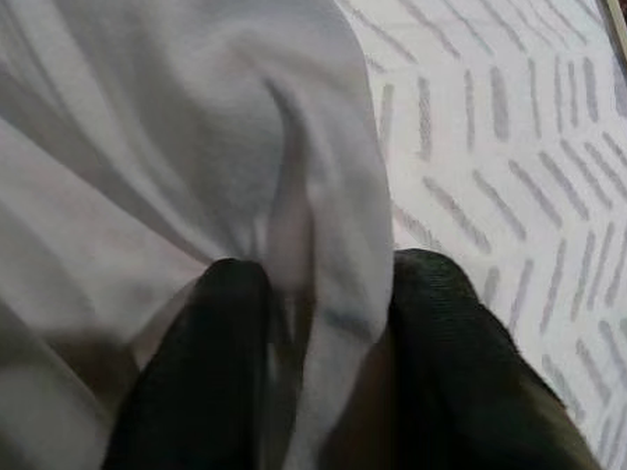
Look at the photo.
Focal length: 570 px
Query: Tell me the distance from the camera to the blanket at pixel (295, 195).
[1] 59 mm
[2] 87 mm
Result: 2
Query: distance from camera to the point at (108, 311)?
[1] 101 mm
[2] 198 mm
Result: 1
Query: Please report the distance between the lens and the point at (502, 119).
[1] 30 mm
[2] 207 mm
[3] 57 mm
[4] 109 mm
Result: 2
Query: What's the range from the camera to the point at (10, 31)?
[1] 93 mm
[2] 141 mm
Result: 1
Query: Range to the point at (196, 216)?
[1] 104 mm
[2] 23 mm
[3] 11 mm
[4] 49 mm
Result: 1
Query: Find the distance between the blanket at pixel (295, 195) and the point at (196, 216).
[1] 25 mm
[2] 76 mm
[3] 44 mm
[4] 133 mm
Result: 1
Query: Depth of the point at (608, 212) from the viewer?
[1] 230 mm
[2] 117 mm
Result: 1
